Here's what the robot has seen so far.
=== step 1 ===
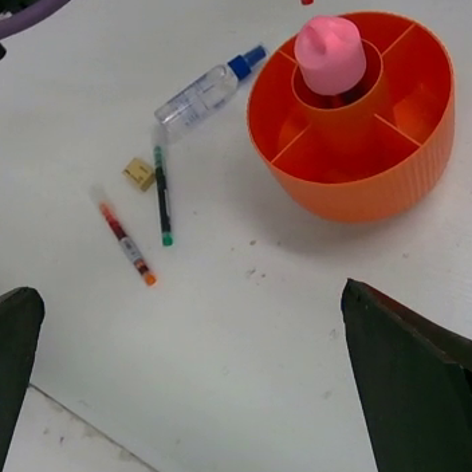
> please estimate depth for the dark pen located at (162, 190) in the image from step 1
Approximately 527 millimeters.
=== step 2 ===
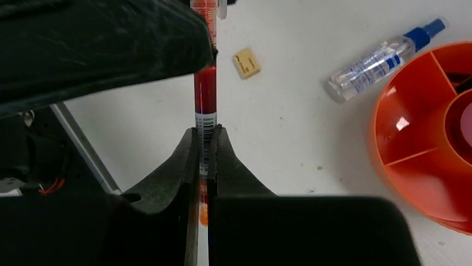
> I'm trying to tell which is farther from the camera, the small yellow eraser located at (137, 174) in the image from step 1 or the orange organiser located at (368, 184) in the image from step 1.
The small yellow eraser.
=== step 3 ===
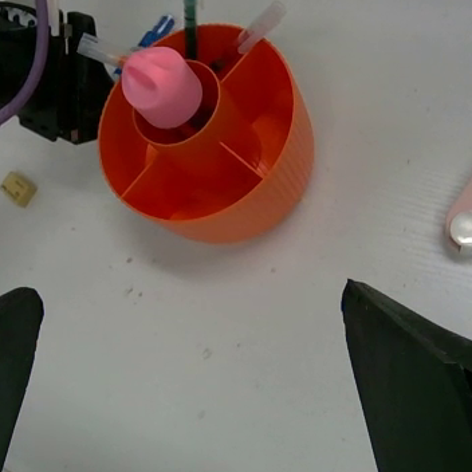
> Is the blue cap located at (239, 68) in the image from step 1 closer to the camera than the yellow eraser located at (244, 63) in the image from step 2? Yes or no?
No.
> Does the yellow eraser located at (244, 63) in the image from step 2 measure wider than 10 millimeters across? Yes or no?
Yes.
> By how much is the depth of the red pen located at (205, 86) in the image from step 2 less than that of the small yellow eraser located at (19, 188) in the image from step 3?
377 millimeters.
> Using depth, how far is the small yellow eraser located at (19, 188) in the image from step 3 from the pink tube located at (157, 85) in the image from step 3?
Approximately 266 millimeters.
